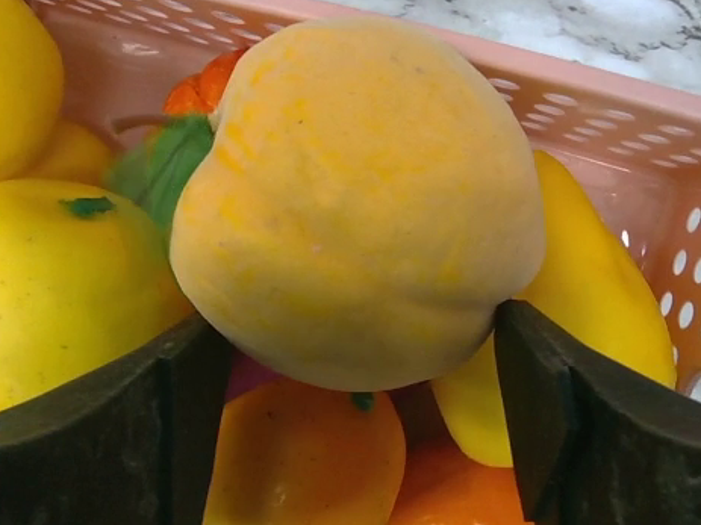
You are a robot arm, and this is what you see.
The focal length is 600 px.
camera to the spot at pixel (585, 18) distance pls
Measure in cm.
~20.4 cm
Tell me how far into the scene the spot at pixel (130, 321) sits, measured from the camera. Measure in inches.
~6.0 in
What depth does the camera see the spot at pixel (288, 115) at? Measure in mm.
~113 mm
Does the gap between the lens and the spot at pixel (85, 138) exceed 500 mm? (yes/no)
no
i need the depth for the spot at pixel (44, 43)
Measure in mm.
~173 mm
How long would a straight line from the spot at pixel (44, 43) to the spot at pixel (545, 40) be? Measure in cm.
~16.3 cm
